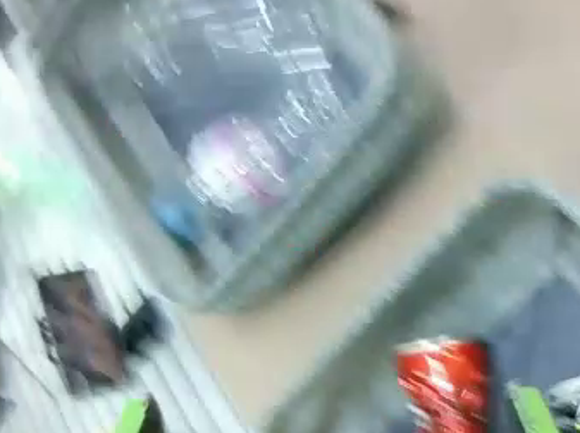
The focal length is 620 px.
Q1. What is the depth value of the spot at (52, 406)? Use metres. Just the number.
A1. 0.757

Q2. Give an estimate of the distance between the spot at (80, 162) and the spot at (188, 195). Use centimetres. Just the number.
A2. 9.1

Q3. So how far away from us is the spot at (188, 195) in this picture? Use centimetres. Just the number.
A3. 46.5

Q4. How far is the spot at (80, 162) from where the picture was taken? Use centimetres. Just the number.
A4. 46.7

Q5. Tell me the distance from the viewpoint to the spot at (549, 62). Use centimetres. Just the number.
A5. 37.1

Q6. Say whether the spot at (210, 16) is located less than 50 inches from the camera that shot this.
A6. yes

